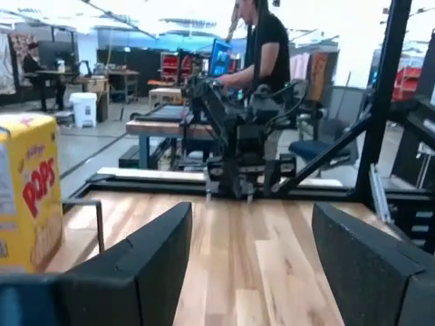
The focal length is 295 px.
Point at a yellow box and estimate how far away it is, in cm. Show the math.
Pixel: (5, 199)
Edge pixels: (0, 114), (9, 268)
Size in pixels = sqrt((9 - 0)^2 + (268 - 114)^2) = 154 px
Real size ≈ 11.3 cm
Depth = focal length * real size / size in pixels = 295 * 11.3 / 154 = 21.6 cm
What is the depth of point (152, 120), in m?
1.940
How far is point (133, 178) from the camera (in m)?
0.826
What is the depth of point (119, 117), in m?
5.936
